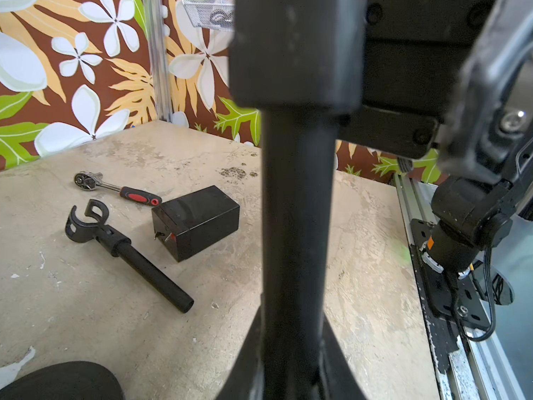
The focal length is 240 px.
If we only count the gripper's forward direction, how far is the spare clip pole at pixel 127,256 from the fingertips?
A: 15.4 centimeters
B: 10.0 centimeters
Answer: A
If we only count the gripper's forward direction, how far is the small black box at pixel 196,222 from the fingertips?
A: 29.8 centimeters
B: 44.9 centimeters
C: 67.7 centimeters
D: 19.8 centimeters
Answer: D
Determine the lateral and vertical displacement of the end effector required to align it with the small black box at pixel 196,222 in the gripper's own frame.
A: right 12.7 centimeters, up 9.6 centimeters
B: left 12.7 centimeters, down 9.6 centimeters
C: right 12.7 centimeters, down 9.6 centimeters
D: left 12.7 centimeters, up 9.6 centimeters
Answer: B
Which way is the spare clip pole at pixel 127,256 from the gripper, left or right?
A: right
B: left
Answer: B
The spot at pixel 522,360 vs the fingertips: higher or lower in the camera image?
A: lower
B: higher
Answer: A
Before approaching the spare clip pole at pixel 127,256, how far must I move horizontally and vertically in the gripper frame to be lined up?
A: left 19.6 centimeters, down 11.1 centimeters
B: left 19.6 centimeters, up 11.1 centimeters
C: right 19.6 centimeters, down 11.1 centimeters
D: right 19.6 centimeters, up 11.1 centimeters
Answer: A
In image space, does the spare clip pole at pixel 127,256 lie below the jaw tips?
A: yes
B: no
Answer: B
